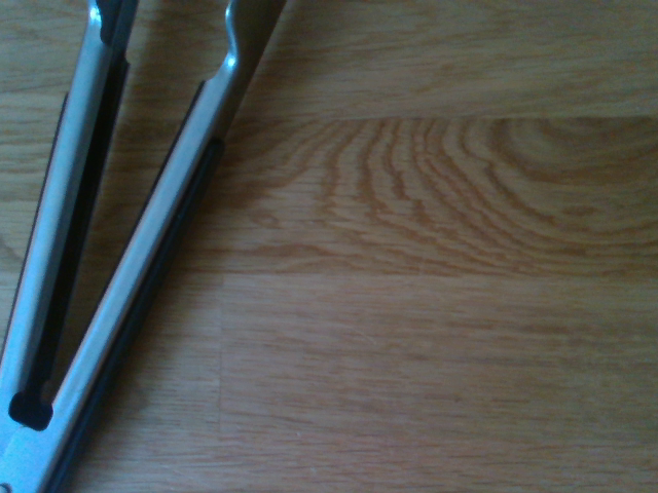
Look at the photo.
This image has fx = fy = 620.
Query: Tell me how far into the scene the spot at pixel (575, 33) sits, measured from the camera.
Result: Roughly 19.5 cm.
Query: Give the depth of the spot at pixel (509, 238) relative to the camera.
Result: I'd estimate 19.2 cm.
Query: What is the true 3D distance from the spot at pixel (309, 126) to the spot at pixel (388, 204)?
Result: Close to 3.5 cm.
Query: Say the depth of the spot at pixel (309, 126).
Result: 19.7 cm or so.
